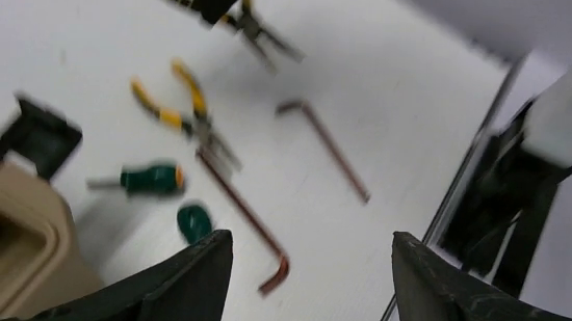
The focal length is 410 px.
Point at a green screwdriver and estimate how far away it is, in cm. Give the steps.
Location: (158, 179)
Edges: (105, 179), (183, 179)
Span in the image = 183 − 105 = 78 px
True span ≈ 8.7 cm
Distance from the camera = focal length × true span ÷ span in the image = 410 × 8.7 ÷ 78 = 45.7 cm
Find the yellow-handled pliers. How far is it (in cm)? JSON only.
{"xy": [198, 127], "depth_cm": 47.6}
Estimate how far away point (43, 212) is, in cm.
25.1
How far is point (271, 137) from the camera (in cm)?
50.1
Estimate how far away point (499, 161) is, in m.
0.430
